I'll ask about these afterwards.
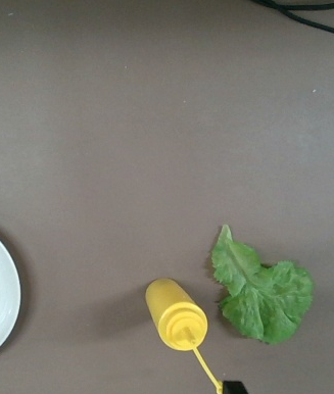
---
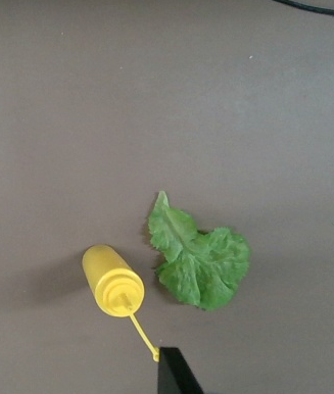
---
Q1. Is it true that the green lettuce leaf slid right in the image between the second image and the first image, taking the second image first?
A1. yes

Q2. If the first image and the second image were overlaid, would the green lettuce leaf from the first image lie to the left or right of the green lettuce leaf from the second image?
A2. right

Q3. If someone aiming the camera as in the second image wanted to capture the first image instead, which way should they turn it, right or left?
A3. left

